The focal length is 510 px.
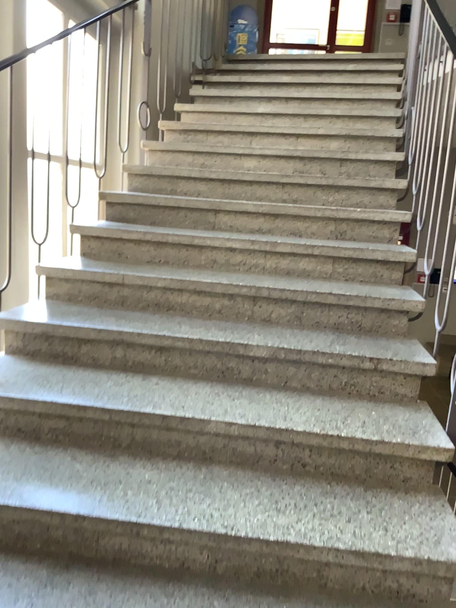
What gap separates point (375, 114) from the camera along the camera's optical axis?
11.3ft

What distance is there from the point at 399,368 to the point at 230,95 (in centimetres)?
294

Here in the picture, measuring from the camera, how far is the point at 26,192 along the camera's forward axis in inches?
85.4

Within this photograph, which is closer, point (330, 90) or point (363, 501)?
point (363, 501)

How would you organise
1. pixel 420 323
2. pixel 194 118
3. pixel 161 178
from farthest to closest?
pixel 194 118 > pixel 161 178 > pixel 420 323

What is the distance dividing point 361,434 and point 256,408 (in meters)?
0.33

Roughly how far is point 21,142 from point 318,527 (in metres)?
1.89

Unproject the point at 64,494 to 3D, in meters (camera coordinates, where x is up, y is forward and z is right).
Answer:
(-0.53, 1.38, -0.44)

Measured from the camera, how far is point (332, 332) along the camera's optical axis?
6.57 feet

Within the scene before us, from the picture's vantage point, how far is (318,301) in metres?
2.04

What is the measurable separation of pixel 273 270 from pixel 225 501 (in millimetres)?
1172

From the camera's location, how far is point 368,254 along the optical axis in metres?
2.27

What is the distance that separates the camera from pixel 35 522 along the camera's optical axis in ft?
4.41

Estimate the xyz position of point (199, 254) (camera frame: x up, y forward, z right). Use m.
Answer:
(0.20, 2.39, -0.13)

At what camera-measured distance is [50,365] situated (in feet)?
6.24

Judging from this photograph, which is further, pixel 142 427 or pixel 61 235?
pixel 61 235

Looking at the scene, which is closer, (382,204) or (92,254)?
(92,254)

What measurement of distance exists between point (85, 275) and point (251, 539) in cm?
133

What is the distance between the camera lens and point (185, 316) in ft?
6.99

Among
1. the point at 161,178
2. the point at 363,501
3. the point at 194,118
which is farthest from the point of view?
the point at 194,118

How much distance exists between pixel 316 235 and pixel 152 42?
206 centimetres

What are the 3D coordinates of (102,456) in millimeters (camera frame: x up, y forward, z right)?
(-495, 1587, -390)

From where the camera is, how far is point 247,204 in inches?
107
